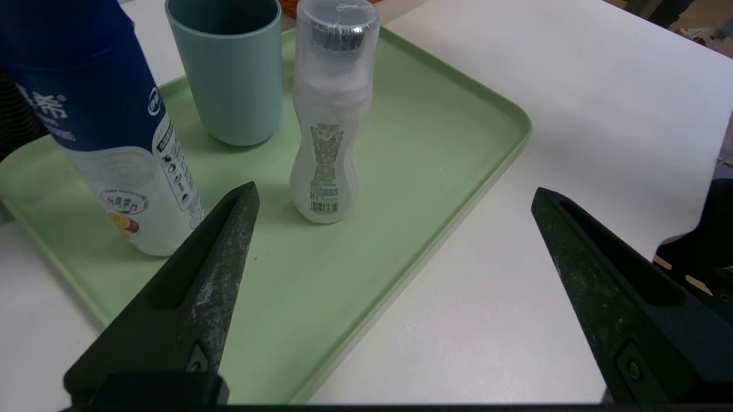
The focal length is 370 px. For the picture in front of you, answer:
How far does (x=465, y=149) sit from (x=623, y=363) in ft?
0.919

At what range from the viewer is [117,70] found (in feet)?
0.469

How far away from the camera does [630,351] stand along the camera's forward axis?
78mm

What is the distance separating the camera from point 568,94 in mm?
422

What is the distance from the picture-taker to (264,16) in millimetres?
263

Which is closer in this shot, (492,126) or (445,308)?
(445,308)

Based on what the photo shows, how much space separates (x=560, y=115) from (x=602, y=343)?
36.8cm

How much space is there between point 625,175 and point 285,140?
1.063 feet

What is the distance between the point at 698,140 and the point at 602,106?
10.6 centimetres

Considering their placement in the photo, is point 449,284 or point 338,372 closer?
point 338,372

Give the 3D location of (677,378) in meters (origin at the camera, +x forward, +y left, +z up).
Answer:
(0.066, -0.057, -0.031)

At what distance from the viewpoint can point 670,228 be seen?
12.65 inches

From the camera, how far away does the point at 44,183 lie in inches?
10.38

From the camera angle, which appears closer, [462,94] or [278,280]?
[278,280]

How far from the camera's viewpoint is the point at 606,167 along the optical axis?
1.168ft

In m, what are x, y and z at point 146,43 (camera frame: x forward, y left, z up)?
(0.376, 0.225, 0.170)

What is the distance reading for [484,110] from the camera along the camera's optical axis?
382mm

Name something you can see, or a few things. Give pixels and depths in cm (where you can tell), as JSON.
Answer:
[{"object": "clear bottle", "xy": [328, 126]}, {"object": "blue-capped bottle", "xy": [109, 132], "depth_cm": 15.6}]
